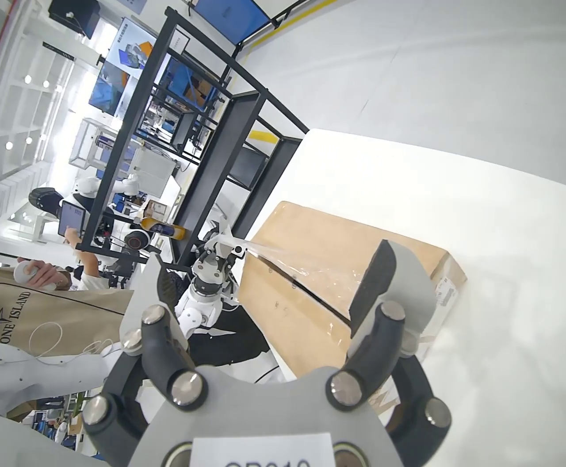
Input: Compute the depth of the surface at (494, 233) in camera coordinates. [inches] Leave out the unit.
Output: 11.6
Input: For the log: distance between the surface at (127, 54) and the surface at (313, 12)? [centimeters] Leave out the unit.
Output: 288.2
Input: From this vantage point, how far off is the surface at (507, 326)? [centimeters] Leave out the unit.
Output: 26.2
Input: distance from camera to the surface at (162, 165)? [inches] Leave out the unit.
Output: 146.1
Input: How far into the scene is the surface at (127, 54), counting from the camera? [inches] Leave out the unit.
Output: 119.4
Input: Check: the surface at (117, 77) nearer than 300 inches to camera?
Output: yes
